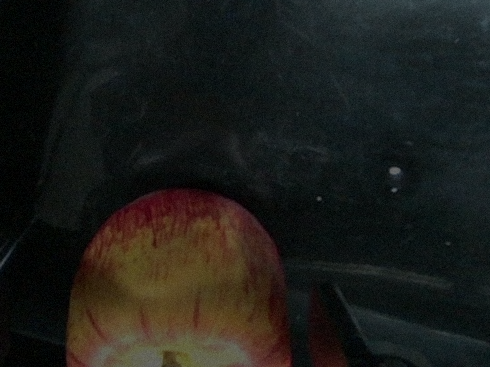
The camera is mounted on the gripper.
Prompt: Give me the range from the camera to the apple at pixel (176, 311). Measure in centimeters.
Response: 13

